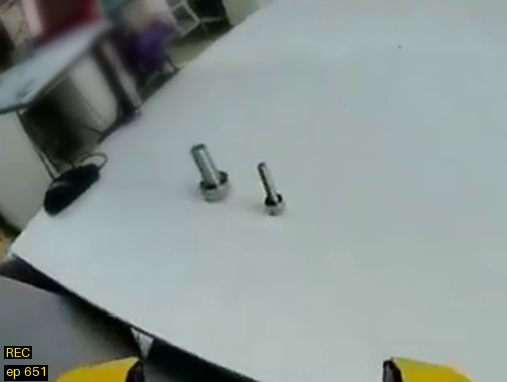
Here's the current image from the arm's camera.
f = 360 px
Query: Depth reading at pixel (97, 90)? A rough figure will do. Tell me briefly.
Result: 2222 mm, roughly.
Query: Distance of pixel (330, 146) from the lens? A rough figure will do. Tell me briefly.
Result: 440 mm.
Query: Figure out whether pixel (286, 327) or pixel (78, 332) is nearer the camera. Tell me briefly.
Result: Pixel (286, 327) is nearer the lens.
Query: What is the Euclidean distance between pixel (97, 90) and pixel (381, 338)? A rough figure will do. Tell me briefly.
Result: That's roughly 2412 mm.
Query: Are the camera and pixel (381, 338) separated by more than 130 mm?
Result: yes
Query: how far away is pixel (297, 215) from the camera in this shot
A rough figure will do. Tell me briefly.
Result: About 373 mm.
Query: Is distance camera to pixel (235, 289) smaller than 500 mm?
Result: yes
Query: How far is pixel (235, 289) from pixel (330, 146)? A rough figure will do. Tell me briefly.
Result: I'd say 216 mm.
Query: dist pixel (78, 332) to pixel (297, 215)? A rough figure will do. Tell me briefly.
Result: ~276 mm
